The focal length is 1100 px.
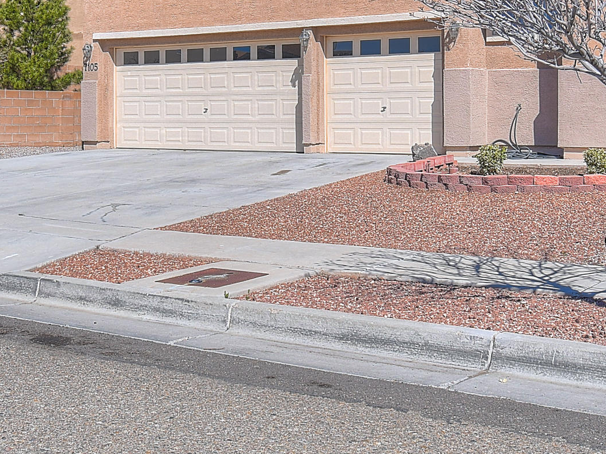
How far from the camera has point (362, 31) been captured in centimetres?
1984

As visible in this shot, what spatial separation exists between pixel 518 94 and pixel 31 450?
14221 mm

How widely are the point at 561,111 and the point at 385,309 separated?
10154mm

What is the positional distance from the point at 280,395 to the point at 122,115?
17.5 m

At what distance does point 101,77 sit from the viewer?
23010mm

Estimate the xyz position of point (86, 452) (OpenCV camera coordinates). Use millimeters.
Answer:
(-1010, 1041, 5262)

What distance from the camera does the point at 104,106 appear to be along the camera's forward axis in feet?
75.9

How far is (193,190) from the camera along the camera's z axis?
15.7m

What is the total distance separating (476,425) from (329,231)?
6.32 metres

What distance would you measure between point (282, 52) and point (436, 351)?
45.9ft

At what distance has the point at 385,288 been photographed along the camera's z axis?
29.6ft

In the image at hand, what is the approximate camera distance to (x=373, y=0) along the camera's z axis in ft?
63.5

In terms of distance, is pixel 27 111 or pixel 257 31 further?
pixel 27 111

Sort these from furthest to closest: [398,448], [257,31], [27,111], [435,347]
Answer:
[27,111] > [257,31] > [435,347] > [398,448]

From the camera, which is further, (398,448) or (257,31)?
(257,31)

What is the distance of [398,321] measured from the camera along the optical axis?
7.80 m

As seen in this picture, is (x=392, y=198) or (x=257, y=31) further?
(x=257, y=31)

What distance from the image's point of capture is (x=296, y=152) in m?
20.6

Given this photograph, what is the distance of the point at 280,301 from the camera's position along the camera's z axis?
8605mm

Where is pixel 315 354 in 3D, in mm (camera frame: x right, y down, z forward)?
(87, 854, 7616)

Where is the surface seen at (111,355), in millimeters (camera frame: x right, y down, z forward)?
(-1268, 839, 7408)

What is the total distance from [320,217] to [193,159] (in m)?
7.55

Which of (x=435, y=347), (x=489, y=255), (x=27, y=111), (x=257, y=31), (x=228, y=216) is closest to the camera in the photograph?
(x=435, y=347)
